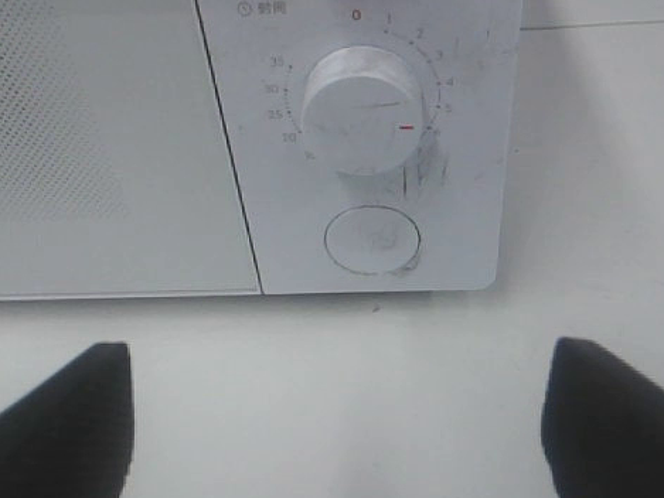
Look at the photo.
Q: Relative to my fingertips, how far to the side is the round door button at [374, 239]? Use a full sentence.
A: The off-center distance of the round door button at [374, 239] from the gripper centerline is 0.6 inches right.
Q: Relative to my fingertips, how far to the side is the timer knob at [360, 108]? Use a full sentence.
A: The off-center distance of the timer knob at [360, 108] from the gripper centerline is 0.3 inches right.
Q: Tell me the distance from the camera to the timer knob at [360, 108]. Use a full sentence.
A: In this image, the depth of the timer knob at [360, 108] is roughly 8.1 inches.
